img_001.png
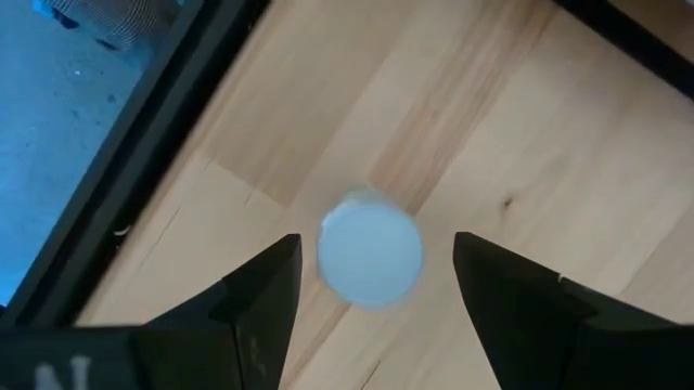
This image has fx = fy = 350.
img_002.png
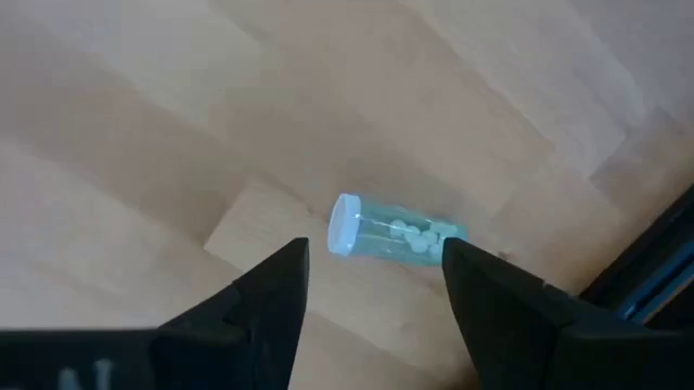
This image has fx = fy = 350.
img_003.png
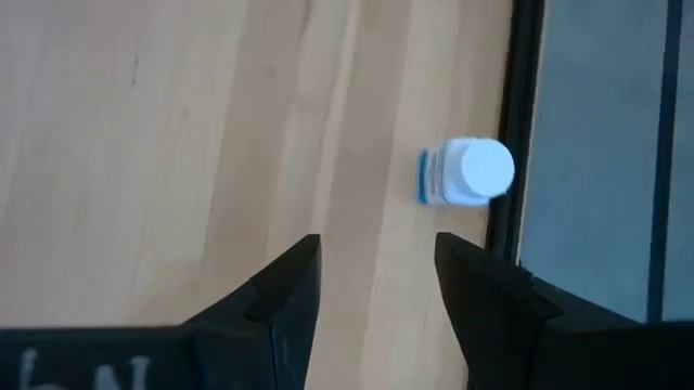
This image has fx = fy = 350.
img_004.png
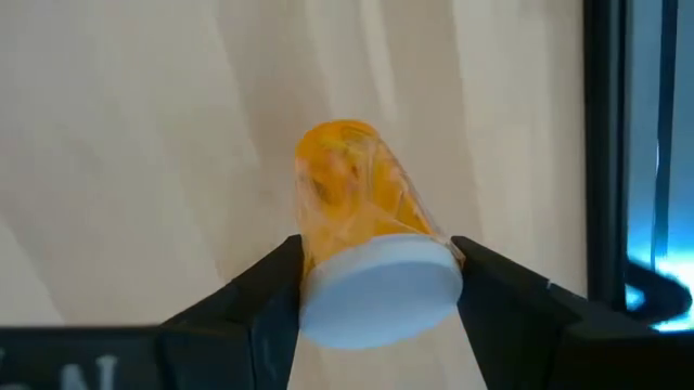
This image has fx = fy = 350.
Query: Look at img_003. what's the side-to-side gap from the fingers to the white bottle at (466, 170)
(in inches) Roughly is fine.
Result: 3 inches right
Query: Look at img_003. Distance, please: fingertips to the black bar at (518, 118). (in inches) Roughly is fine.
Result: 11 inches
